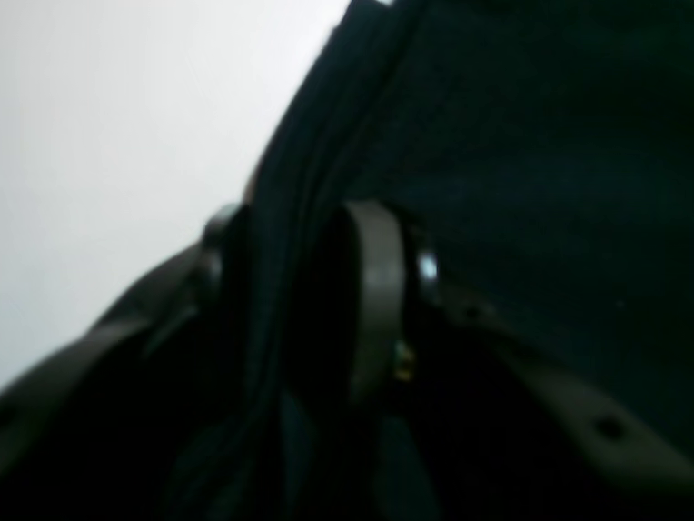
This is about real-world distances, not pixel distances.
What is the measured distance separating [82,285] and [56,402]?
5.9 centimetres

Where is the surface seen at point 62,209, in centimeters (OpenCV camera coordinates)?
(-6.6, -1.2, 10.9)

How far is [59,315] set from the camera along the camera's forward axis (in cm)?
11.0

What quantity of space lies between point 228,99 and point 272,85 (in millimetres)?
11

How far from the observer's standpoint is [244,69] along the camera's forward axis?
0.116 m

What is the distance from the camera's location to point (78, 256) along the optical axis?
0.362 feet

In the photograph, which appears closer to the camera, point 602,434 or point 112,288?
point 602,434

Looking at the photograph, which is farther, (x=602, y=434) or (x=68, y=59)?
(x=68, y=59)

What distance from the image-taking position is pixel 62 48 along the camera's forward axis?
0.109 m

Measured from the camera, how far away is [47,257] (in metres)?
0.109

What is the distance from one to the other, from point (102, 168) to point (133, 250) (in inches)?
0.80

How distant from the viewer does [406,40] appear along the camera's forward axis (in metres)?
0.118

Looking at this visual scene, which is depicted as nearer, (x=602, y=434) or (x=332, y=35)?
(x=602, y=434)

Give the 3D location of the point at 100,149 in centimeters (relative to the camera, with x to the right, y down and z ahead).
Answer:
(-5.8, -2.6, 11.1)

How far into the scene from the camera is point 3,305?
0.107 meters

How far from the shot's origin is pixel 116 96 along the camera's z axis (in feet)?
0.365

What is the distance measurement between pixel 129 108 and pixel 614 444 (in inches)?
4.43

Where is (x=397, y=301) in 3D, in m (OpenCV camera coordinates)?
(0.009, 0.007, 0.090)

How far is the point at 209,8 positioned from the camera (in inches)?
4.51

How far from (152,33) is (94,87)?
0.019 meters

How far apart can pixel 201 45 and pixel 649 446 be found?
114 millimetres
